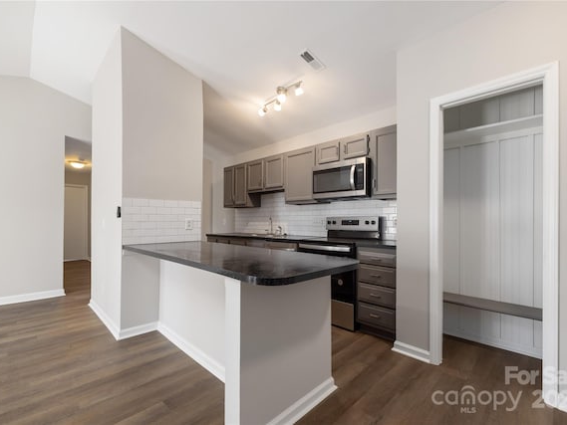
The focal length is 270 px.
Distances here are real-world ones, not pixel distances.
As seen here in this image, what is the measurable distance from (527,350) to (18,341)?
4.32 metres

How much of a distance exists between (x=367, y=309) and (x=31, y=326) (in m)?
3.32

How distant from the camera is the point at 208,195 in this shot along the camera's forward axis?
5.28 metres

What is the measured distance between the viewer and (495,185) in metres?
2.37

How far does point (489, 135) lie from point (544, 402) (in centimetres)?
201

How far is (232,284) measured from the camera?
4.20 feet

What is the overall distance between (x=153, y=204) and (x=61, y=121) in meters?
2.54

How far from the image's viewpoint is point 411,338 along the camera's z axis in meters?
2.17

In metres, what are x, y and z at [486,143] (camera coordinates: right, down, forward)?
(1.84, -0.62, 2.41)

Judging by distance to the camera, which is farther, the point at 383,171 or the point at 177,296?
the point at 383,171

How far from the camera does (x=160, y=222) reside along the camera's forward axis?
273cm

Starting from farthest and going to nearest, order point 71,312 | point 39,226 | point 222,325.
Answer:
point 39,226
point 71,312
point 222,325

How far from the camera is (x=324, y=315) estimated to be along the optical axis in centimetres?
168

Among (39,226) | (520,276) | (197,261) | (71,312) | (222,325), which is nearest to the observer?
(197,261)

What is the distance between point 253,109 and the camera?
368cm

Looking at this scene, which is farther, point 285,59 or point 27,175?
point 27,175

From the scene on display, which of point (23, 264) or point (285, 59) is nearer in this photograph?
point (285, 59)

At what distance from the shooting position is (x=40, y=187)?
12.3 feet

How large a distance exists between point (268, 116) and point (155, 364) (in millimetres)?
3173

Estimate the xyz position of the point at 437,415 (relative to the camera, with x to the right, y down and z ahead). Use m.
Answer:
(0.87, 1.14, 1.50)

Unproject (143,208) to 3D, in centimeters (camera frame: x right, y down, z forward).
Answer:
(-132, -4, 259)

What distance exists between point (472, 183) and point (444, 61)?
3.72ft

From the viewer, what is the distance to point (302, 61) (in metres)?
2.60
